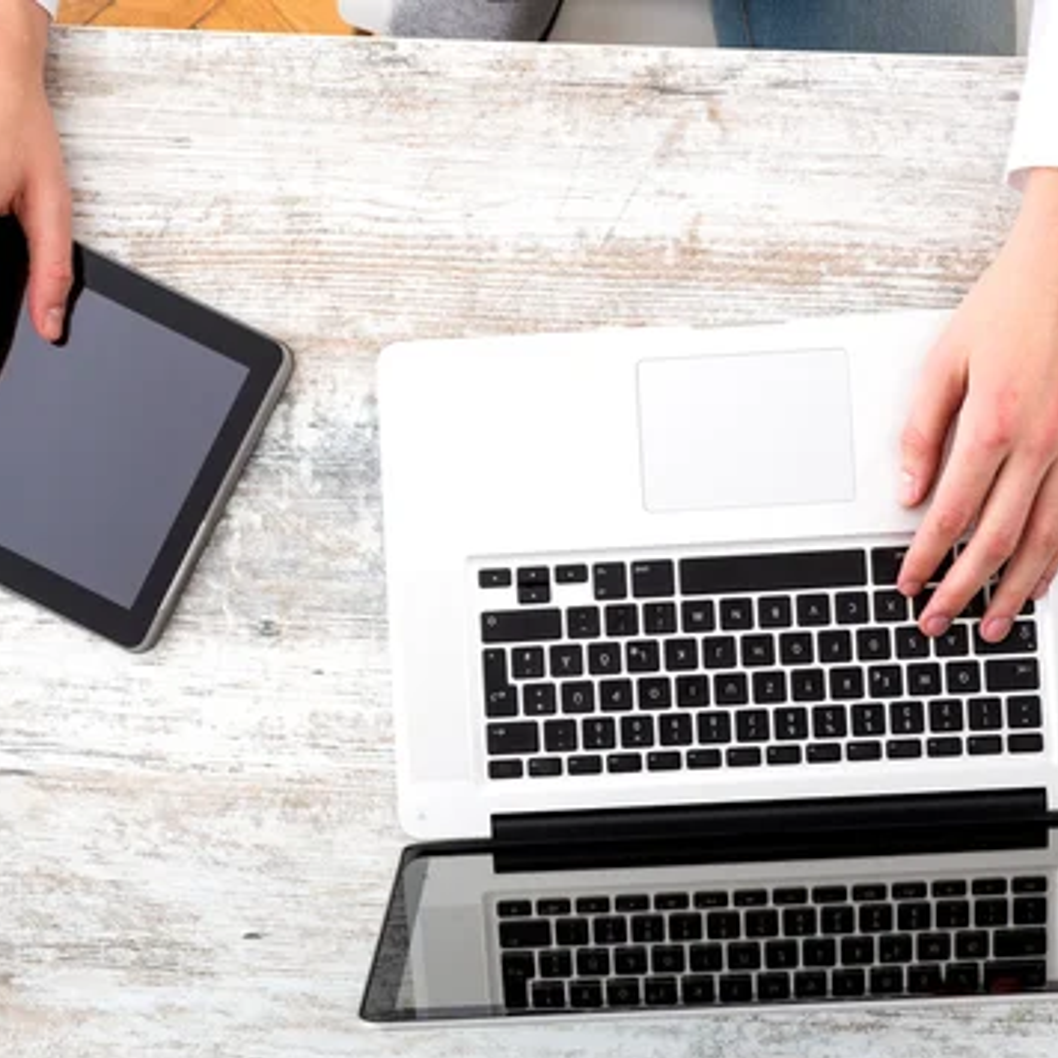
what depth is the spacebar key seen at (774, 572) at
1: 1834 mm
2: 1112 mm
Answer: 2
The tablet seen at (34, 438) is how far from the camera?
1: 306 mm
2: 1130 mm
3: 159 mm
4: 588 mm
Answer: 2
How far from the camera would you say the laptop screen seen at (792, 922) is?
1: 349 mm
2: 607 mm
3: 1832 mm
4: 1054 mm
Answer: 4
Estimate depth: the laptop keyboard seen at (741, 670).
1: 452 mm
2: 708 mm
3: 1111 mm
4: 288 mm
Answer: 3
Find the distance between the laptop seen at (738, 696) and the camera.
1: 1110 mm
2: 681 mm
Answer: 1
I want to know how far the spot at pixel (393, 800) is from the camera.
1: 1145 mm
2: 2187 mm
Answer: 1
